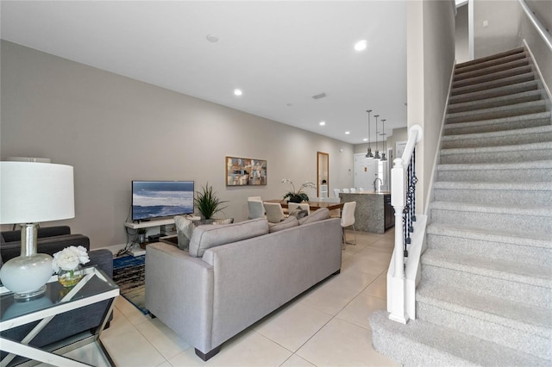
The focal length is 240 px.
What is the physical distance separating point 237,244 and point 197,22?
252cm

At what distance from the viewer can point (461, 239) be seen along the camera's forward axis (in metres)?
1.94

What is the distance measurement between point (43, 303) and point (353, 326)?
2.09 meters

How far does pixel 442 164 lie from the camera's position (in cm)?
264

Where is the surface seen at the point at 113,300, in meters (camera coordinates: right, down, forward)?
(-1.10, 0.79, 1.65)

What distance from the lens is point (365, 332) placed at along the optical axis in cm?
192

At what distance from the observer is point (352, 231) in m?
5.57

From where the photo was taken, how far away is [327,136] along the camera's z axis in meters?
9.33

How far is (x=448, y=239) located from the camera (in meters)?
1.99

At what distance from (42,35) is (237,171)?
152 inches

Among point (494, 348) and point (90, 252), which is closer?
point (494, 348)

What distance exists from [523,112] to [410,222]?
241 centimetres

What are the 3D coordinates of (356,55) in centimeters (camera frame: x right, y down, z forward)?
(115, -183, 348)

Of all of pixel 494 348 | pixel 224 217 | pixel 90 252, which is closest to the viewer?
pixel 494 348

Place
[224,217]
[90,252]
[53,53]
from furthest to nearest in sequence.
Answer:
[224,217], [53,53], [90,252]

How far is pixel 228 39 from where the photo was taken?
121 inches

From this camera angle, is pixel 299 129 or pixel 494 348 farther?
pixel 299 129

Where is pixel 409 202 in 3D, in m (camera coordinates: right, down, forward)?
(1.11, 0.16, 2.04)

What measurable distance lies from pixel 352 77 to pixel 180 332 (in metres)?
4.27

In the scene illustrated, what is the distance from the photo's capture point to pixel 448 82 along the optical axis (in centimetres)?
379

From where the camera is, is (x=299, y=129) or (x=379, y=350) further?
(x=299, y=129)

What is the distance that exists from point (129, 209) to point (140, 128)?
1417 millimetres

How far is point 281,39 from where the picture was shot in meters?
3.08
